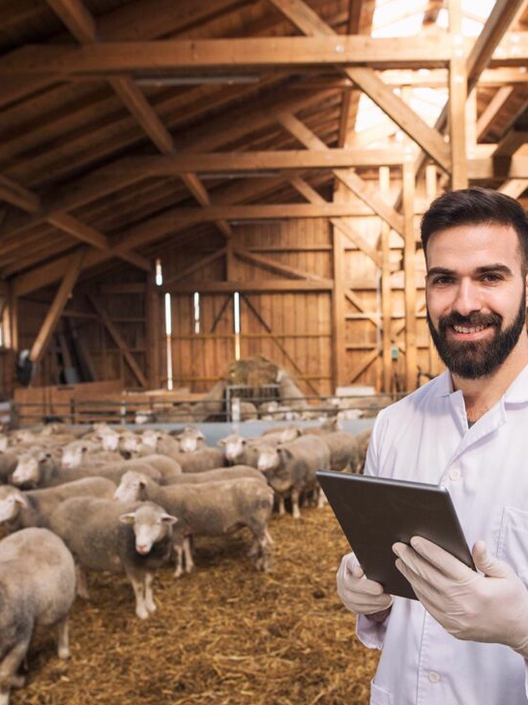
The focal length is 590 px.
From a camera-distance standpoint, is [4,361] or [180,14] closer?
[180,14]

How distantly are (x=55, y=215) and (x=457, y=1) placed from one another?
24.7 feet

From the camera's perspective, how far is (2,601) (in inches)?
129

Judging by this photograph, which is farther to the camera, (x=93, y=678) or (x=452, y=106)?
(x=452, y=106)

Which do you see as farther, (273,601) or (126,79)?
(126,79)

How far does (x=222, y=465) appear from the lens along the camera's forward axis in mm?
7152

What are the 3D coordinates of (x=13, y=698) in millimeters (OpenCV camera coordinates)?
(-1445, 1993, 3415)

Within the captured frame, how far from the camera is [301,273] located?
753 inches

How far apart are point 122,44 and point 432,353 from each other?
7.06 metres

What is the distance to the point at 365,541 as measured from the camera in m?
1.34

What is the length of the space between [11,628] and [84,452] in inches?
174

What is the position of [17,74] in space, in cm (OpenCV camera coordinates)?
(-268, -302, 645)

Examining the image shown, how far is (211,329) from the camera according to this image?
1956 centimetres

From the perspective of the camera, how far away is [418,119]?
657 centimetres

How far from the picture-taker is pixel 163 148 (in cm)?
1027

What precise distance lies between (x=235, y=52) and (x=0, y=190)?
490 centimetres

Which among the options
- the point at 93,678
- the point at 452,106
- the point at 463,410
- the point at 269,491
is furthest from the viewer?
the point at 452,106

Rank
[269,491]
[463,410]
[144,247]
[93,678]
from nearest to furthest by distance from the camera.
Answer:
[463,410] < [93,678] < [269,491] < [144,247]

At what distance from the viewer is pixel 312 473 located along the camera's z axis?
704 cm

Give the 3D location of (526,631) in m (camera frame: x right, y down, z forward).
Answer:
(0.52, 0.56, 1.19)

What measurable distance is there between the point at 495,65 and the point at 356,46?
160 cm

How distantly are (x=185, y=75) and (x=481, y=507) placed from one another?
6.70 metres

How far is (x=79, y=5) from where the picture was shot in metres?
5.98
